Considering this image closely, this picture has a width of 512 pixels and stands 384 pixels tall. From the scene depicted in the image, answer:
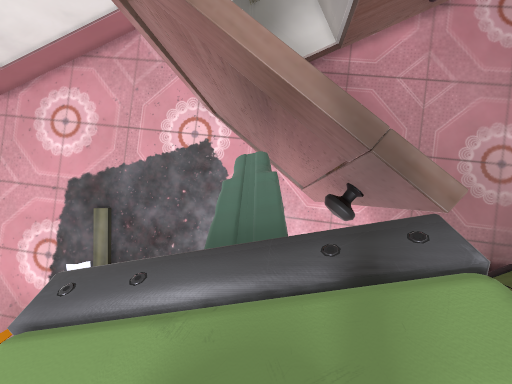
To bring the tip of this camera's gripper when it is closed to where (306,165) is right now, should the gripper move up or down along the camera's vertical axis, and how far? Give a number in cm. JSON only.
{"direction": "up", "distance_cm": 2.6}

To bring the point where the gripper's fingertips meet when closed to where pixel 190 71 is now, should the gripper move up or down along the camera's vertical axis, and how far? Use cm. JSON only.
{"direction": "up", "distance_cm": 19.9}

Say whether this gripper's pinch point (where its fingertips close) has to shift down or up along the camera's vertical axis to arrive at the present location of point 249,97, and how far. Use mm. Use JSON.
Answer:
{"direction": "up", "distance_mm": 93}

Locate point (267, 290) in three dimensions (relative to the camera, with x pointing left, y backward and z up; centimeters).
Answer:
(-0.3, -6.1, -2.2)

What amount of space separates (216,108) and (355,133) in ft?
2.009

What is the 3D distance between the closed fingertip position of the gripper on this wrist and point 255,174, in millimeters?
41

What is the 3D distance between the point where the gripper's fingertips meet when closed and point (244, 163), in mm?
22

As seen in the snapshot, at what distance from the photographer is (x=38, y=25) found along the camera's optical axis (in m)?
0.857

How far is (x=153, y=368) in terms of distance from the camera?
4.9 cm

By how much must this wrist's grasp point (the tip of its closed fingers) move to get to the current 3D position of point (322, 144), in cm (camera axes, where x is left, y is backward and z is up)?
(-6.2, -7.1, 2.9)

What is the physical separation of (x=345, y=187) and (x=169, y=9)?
233 mm

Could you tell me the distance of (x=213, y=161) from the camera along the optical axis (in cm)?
96.3

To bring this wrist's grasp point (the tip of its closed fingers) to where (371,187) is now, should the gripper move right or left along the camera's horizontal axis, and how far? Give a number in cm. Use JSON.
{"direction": "right", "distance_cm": 9.4}

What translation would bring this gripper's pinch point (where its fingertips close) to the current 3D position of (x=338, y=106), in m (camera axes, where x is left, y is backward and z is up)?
(-0.049, 0.024, 0.035)

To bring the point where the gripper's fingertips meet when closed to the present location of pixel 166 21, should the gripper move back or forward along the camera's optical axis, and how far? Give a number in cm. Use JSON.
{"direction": "forward", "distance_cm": 11.3}

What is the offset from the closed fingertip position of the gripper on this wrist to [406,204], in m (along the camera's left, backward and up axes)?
(-0.106, -0.008, -0.024)

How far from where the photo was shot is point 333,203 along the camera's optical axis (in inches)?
10.27

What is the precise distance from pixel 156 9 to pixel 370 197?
0.287m

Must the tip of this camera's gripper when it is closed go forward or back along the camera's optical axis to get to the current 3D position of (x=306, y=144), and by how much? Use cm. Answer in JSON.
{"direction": "forward", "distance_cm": 11.9}

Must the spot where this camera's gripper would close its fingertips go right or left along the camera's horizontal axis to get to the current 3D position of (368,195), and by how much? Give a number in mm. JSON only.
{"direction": "right", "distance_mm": 105}
